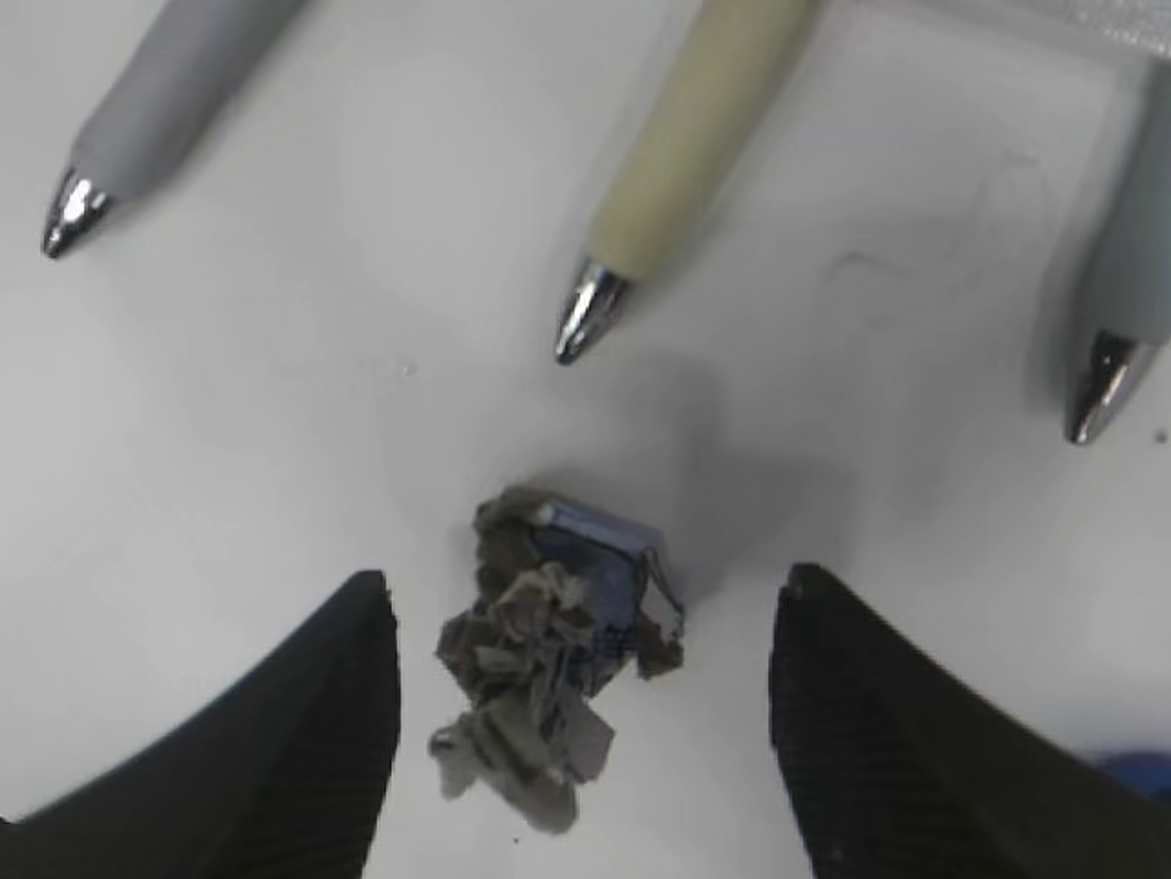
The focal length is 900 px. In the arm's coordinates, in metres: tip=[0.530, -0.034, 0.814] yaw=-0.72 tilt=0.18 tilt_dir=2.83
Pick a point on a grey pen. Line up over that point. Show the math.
Grey pen: at (202, 46)
Where the gripper would land: (597, 523)
Gap right in the picture: about -0.051 m
Gap up in the picture: about 0.066 m
Picture right, in the arm's axes = (cos(yaw), sin(yaw)) = (cos(-0.72), sin(-0.72)) = (0.752, -0.659)
Picture up, in the arm's axes = (-sin(yaw), cos(yaw)) = (0.659, 0.752)
Move = gap right * picture right + gap up * picture up = -0.051 * (0.752, -0.659) + 0.066 * (0.659, 0.752) = (0.005, 0.083) m
Goal = tip + move = (0.530, -0.034) + (0.005, 0.083) = (0.535, 0.049) m
Length of the move = sqrt(0.005^2 + 0.083^2) = 0.083 m
Lined up already (within 0.02 m)? 0.083 >= 0.02, so no
